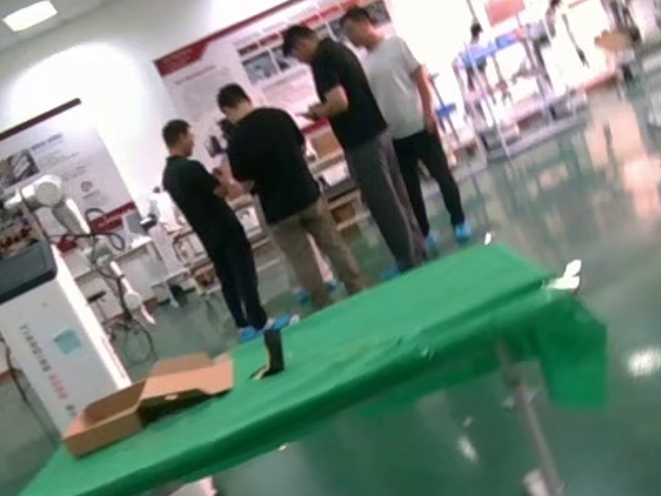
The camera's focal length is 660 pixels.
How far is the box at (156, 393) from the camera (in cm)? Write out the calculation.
Physical span ~ 43.1 cm
Opposite edges: (64, 438), (229, 359)
Span in the image = sqrt((229 - 64)**2 + (438 - 359)**2) = 183 px
Depth = focal length * physical span / span in the image = 660 * 43.1 / 183 = 155.4 cm
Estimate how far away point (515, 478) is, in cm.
193.8
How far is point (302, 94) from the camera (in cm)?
709.6
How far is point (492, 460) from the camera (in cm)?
208.3
